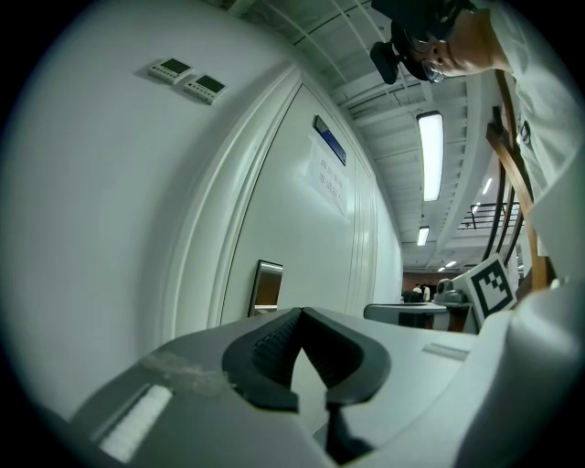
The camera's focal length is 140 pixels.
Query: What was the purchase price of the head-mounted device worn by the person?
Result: The photo cannot show its price.
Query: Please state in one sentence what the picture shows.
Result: The picture shows a fisheye view past a black gripper towards a closed, pale door, with a person wearing a head-mounted device on the right.
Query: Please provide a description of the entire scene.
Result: The view is a wide-angle, circular image of an indoor space with a pale wall, a closed light-coloured door and long ceiling lights. Black gripper fingers appear in the foreground, and a person wearing a dark head-mounted device is at the upper right. A black-and-white square marker is visible on the right, and two small panels with displays are mounted on the wall at the upper left.
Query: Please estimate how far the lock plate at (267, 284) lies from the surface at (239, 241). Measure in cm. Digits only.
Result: 11.7
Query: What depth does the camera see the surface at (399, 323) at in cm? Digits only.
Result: 12.5
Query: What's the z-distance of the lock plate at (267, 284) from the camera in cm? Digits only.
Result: 30.7
